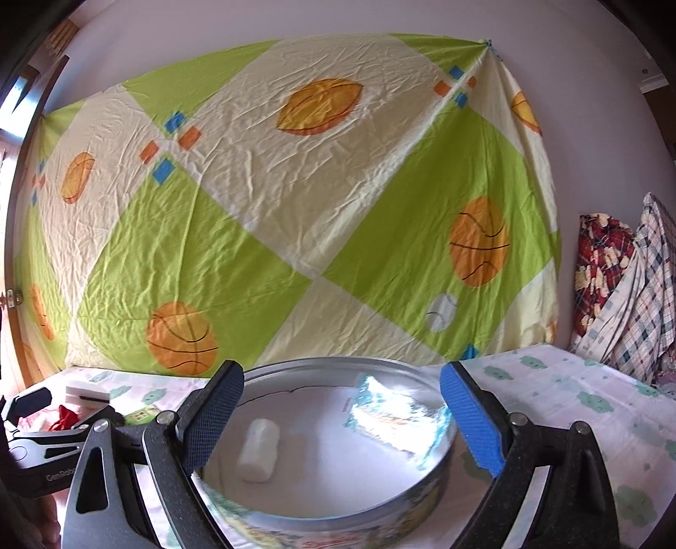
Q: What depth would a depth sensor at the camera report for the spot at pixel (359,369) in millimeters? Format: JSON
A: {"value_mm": 353}
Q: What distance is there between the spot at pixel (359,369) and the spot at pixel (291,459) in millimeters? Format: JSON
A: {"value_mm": 163}
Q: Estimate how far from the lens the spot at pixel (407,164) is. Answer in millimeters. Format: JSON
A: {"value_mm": 376}
